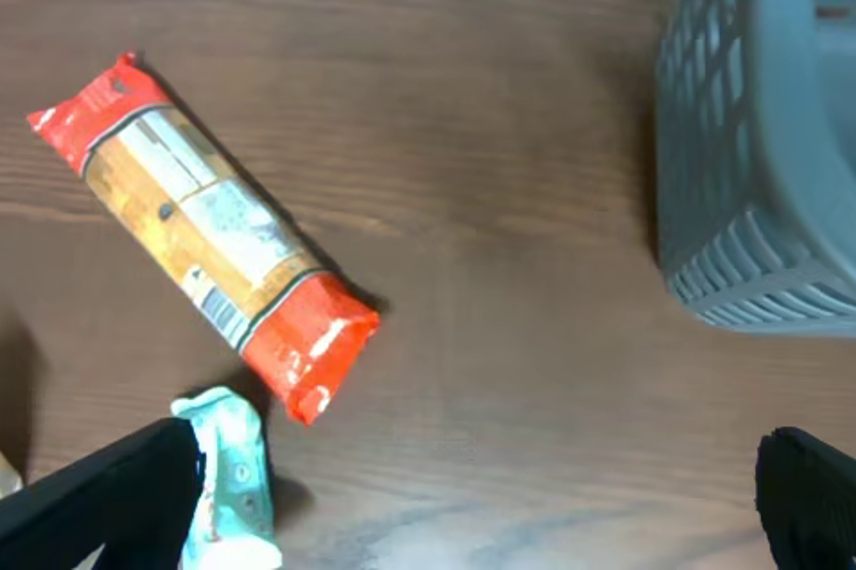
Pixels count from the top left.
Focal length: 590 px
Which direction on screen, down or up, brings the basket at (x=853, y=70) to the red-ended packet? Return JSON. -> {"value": "down"}
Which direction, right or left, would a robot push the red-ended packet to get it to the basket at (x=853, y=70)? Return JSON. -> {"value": "right"}
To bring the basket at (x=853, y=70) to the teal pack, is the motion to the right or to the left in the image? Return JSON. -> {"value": "left"}
